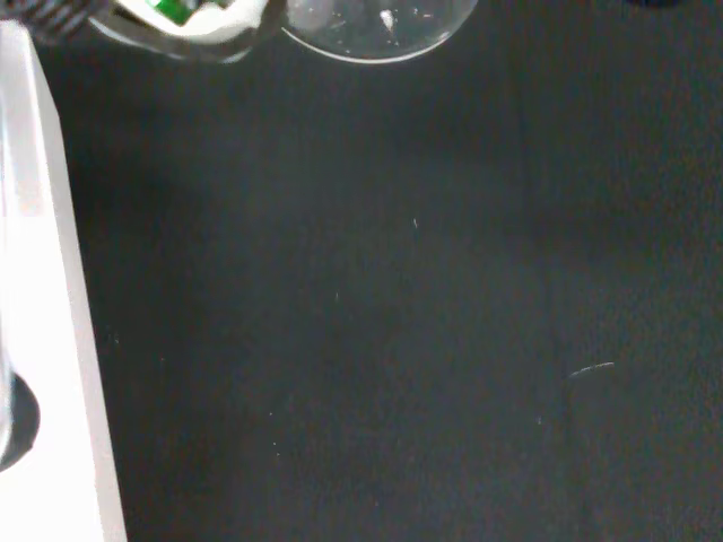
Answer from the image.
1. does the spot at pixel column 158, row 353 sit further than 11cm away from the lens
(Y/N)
Y
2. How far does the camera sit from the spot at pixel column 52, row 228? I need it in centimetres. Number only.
19.8
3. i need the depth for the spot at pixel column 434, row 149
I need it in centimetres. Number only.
31.3
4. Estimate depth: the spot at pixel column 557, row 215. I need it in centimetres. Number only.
31.0
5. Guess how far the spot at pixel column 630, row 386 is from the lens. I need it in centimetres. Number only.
27.8
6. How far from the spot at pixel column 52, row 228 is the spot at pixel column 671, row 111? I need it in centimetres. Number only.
29.9
